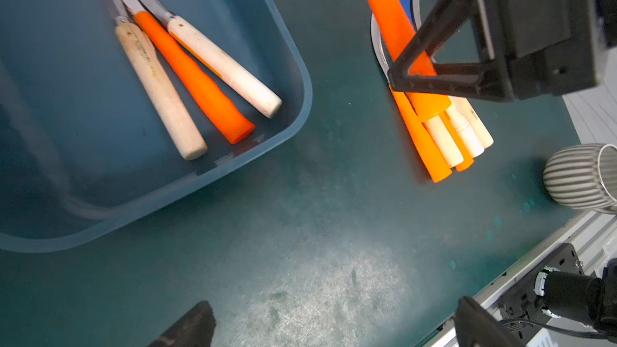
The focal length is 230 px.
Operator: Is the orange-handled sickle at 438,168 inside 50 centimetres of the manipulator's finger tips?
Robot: Yes.
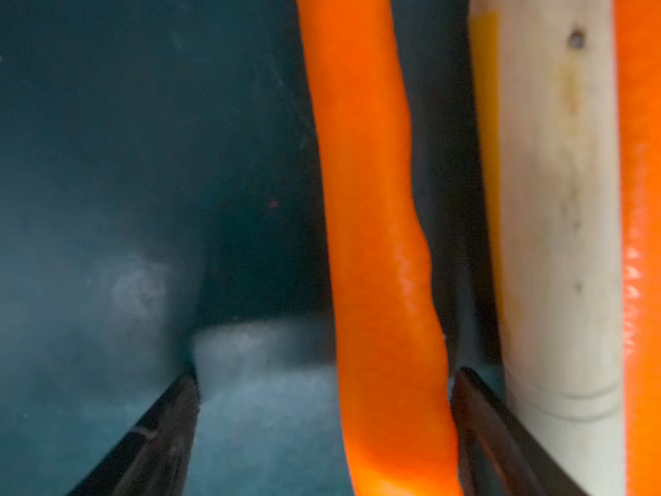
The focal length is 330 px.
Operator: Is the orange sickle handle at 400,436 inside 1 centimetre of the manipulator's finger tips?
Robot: No.
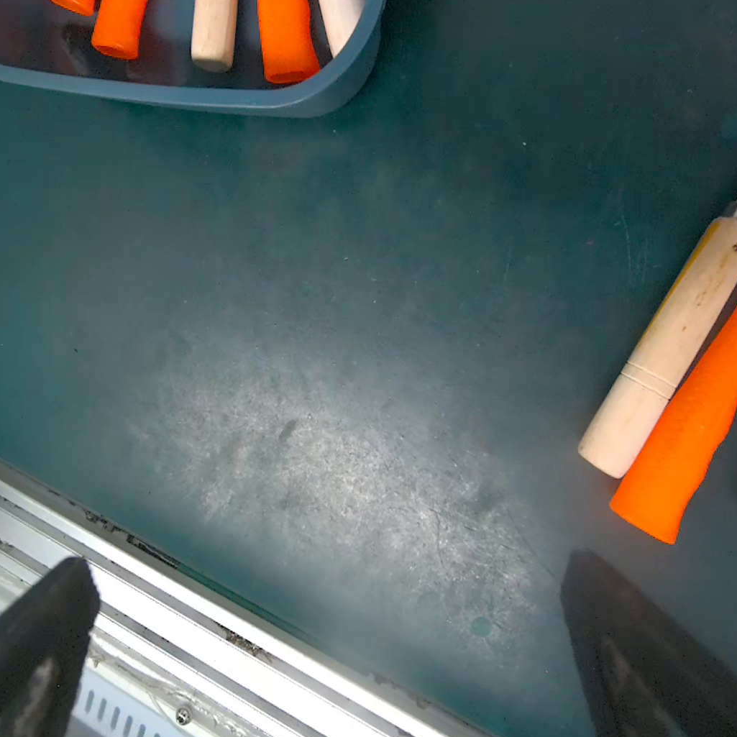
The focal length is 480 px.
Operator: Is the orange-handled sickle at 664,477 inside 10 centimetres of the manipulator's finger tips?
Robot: No.
